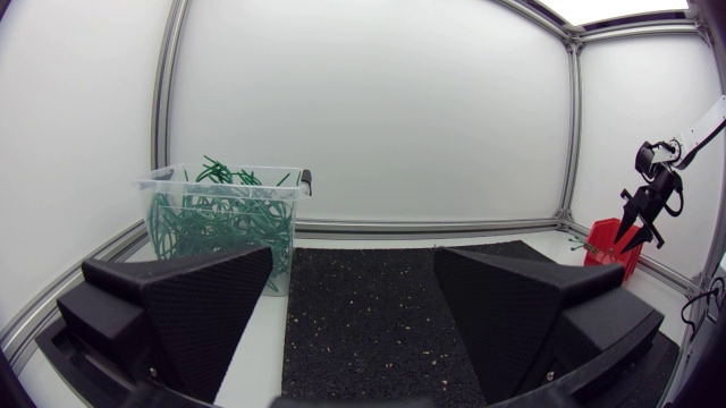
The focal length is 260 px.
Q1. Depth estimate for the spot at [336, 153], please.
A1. Depth: 61.4 cm.

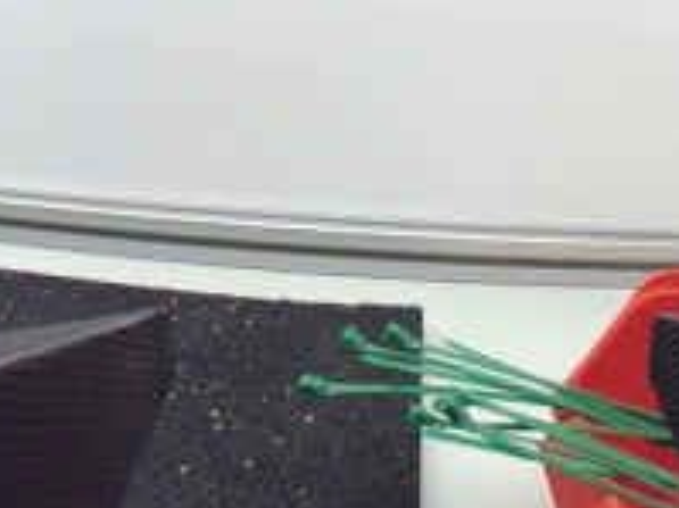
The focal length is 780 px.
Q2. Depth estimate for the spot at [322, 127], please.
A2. Depth: 62.6 cm.

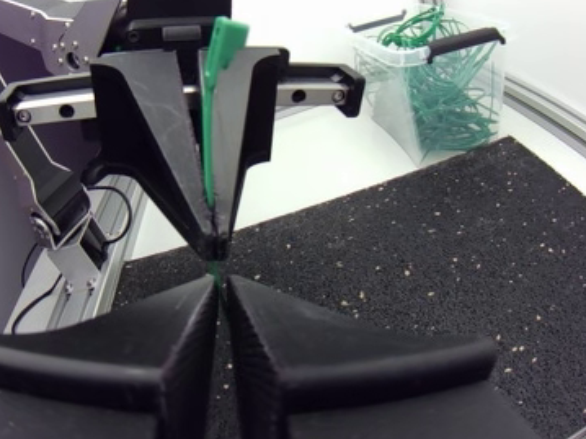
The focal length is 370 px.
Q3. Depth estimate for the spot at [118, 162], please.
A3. Depth: 13.3 cm.

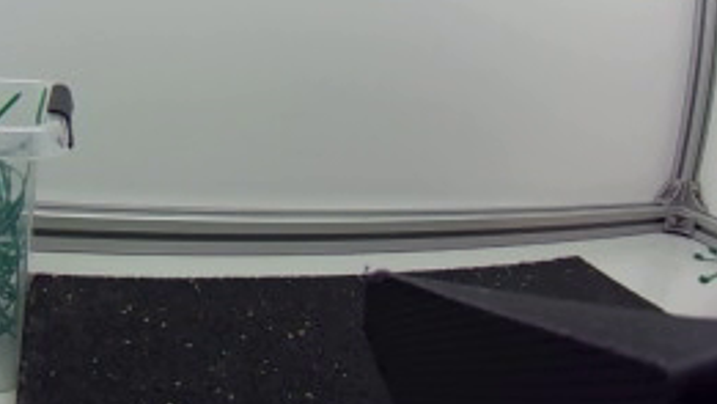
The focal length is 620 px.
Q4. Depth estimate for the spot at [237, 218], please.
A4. Depth: 63.2 cm.

